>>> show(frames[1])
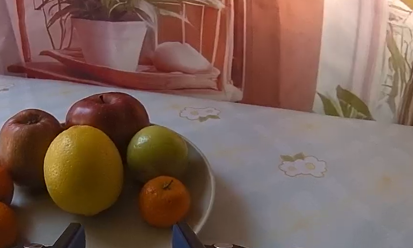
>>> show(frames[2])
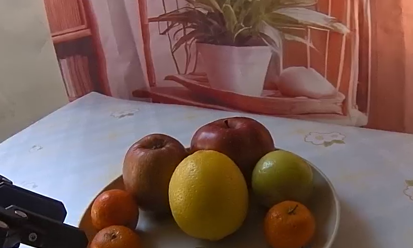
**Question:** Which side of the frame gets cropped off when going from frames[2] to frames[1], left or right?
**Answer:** left

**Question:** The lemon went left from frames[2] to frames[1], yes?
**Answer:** yes

